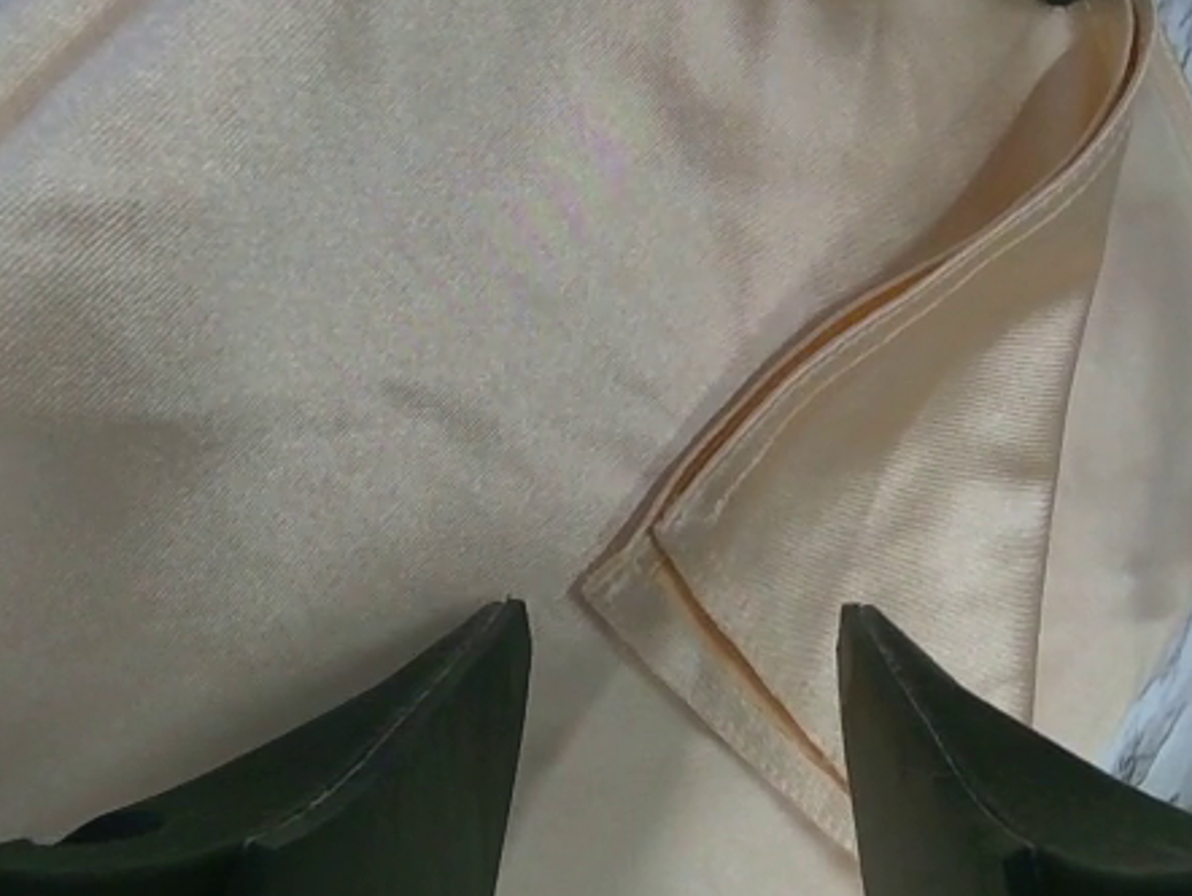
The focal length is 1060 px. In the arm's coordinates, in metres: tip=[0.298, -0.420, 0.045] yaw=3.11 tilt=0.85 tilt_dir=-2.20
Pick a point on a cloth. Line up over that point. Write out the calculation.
Cloth: pixel (335, 260)
Where the gripper would land: (607, 591)
Error right in the picture: about -0.039 m
Error up in the picture: about 0.051 m
Picture right, in the arm's axes = (cos(yaw), sin(yaw)) = (cos(3.11), sin(3.11)) = (-1.000, 0.032)
Picture up, in the arm's axes = (-sin(yaw), cos(yaw)) = (-0.032, -1.000)
Move = error right * picture right + error up * picture up = -0.039 * (-1.000, 0.032) + 0.051 * (-0.032, -1.000) = (0.037, -0.052) m
Target = tip + move = (0.298, -0.420) + (0.037, -0.052) = (0.335, -0.472) m
Distance to move = sqrt(0.037^2 + (-0.052)^2) = 0.064 m
Lined up before the move (within 0.02 m)? 0.064 >= 0.02, so no
